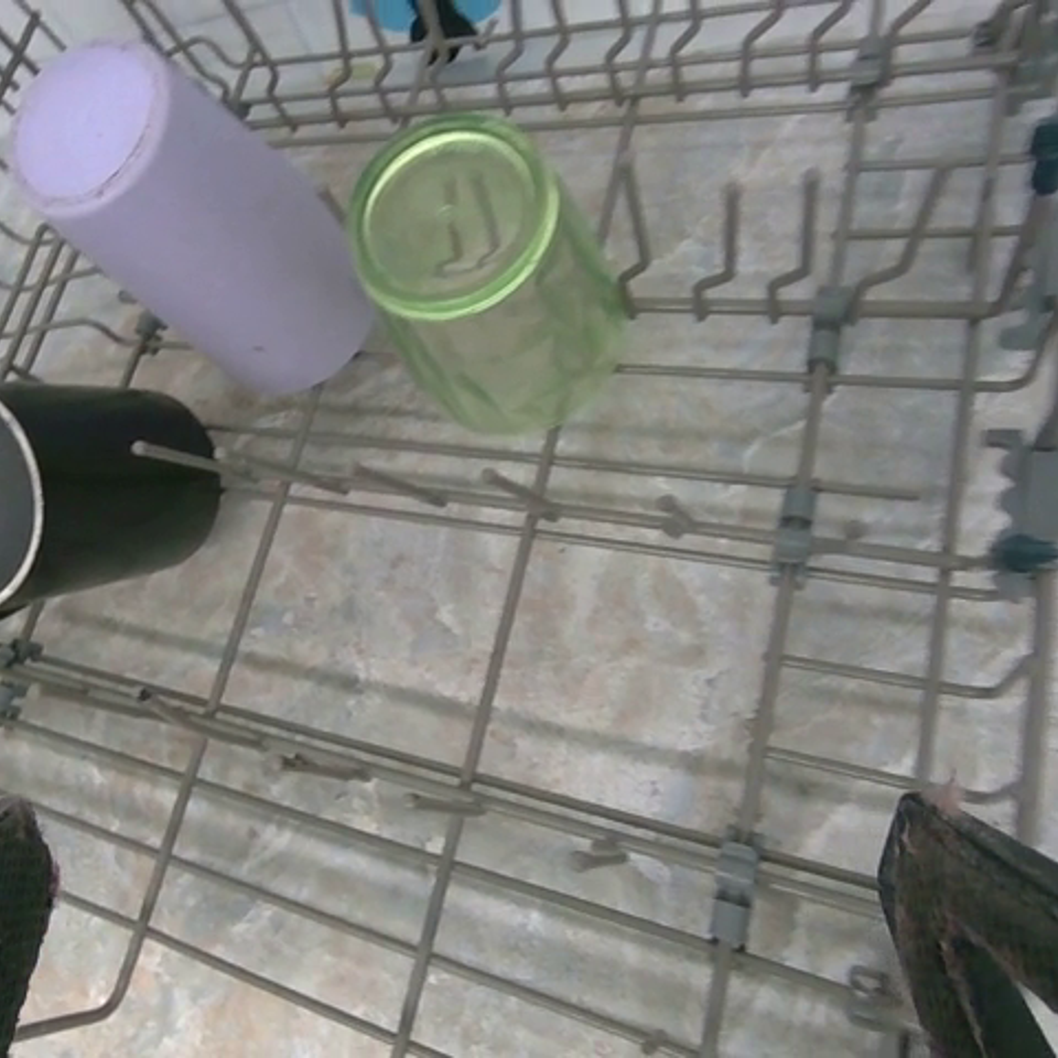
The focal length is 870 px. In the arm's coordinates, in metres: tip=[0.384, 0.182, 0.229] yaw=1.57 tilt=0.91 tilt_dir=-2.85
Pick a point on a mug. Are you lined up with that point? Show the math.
Mug: pixel (40, 519)
Going straight down, the gripper lands at: (693, 878)
Offset right in the picture ≈ -0.179 m
Offset up in the picture ≈ 0.106 m
Picture right, in the arm's axes = (cos(yaw), sin(yaw)) = (cos(1.57), sin(1.57)) = (0.001, 1.000)
Picture up, in the arm's axes = (-sin(yaw), cos(yaw)) = (-1.000, 0.001)
Move = offset right × picture right + offset up × picture up = -0.179 × (0.001, 1.000) + 0.106 × (-1.000, 0.001) = (-0.106, -0.179) m
Target = tip + move = (0.384, 0.182) + (-0.106, -0.179) = (0.278, 0.003) m
Distance to move = √((-0.106)² + (-0.179)²) = 0.208 m
Lined up (within 0.02 m)? 0.208 ≥ 0.02, so no
